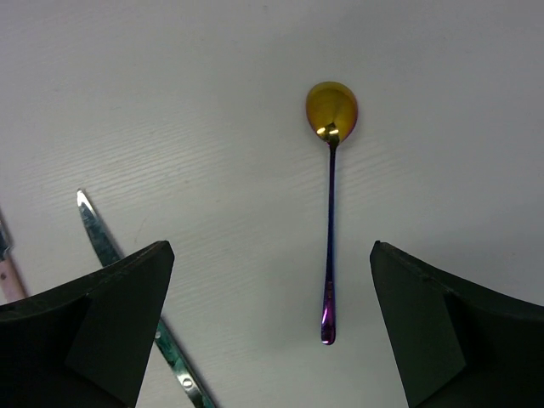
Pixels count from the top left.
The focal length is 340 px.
If a cursor that belongs on the iridescent spoon @ (330, 238) sat on the teal knife @ (104, 245) instead, which way would it be off, right or left?
Answer: left
On a slide of this picture viewed from its reverse side, which way from the iridescent spoon @ (330, 238) is the teal knife @ (104, 245), right or left?
Answer: right
